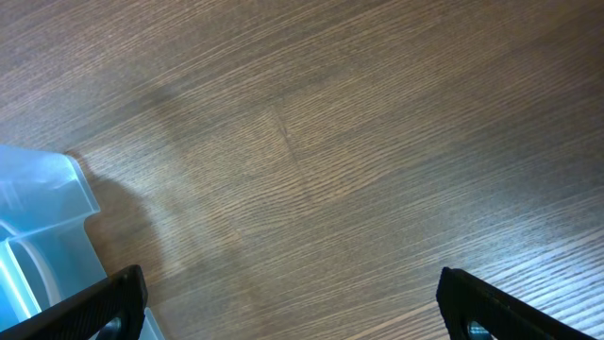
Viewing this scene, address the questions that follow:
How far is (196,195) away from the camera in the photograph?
0.286 metres

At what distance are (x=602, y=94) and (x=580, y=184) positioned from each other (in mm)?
79

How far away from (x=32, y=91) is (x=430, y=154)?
38.2cm

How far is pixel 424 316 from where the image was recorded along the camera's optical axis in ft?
0.900

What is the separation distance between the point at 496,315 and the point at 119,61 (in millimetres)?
337

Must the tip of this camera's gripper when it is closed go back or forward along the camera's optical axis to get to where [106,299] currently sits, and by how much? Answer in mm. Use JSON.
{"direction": "back", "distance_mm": 21}

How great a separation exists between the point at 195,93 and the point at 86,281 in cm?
19.2

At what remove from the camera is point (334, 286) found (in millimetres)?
279

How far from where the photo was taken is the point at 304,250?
0.920ft

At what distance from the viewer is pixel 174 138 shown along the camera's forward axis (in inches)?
11.28

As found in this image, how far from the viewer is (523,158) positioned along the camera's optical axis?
268 millimetres

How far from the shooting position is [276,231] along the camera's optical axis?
0.924ft

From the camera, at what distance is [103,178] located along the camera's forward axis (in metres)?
0.291

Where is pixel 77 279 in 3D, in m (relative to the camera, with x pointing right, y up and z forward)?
(-0.187, -0.093, 0.256)

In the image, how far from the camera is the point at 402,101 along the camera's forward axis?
0.274 meters

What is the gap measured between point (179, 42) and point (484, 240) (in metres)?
0.331

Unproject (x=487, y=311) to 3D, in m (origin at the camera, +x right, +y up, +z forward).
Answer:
(0.045, -0.034, 0.073)

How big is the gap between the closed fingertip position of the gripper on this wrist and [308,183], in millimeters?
186

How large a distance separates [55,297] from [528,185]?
393 millimetres

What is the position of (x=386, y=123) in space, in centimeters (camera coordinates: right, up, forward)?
(7.8, 4.1, 27.5)

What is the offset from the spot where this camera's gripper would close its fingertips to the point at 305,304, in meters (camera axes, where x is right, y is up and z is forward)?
(0.006, -0.090, 0.186)

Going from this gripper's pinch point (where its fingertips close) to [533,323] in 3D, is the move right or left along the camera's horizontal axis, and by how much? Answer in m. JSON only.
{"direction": "right", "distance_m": 0.047}
